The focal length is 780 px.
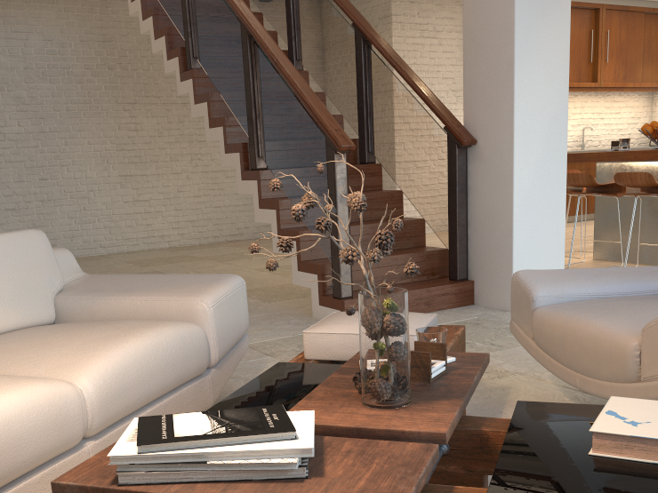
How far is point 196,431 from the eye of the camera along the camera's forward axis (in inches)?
59.0

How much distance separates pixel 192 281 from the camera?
3.20 m

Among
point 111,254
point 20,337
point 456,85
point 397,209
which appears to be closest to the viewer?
point 20,337

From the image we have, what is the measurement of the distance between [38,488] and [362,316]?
1.01 m

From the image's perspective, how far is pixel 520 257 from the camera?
4.76 meters

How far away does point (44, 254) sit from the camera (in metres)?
3.18

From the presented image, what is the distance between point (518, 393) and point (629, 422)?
1.55m

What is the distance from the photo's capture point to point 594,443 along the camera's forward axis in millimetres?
1571

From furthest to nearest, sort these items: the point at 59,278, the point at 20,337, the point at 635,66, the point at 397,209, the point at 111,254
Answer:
1. the point at 635,66
2. the point at 111,254
3. the point at 397,209
4. the point at 59,278
5. the point at 20,337

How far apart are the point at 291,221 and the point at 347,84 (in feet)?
4.55

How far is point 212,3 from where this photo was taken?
5769 millimetres

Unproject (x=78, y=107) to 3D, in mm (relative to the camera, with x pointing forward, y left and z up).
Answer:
(9068, 2829, 1553)

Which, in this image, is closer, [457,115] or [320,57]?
[320,57]

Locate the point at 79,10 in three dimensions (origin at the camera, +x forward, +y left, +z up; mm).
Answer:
(9029, 2761, 2584)

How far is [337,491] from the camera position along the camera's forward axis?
135 centimetres

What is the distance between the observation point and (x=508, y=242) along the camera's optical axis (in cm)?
476

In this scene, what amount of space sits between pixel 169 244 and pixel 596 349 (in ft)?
25.7

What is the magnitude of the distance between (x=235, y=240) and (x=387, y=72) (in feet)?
16.4

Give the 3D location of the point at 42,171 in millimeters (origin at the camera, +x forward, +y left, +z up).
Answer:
(8893, 3214, 820)

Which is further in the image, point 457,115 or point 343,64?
point 457,115

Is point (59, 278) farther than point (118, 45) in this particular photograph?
No

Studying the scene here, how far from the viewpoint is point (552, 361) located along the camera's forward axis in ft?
8.82

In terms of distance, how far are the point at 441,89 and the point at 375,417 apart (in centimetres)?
842
